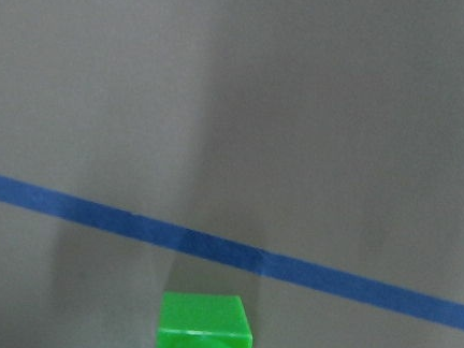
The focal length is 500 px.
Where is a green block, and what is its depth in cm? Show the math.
Pixel: (204, 338)
Opposite edges: (157, 341), (251, 347)
Size in pixels = √((251 − 157)² + (347 − 341)²) = 94 px
Real size ≈ 3.1 cm
Distance from the camera = focal length × real size / size in pixels = 500 × 3.1 / 94 = 16.5 cm
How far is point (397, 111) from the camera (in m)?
0.198
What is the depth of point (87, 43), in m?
0.198
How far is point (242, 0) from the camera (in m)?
0.198
